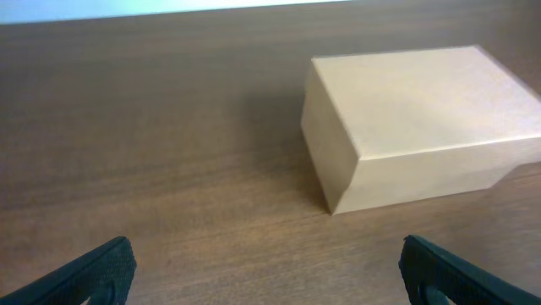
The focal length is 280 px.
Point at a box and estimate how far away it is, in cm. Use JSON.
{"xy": [421, 123], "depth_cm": 23.0}
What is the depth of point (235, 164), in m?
0.32
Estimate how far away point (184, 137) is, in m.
0.34
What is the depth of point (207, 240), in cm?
26.6
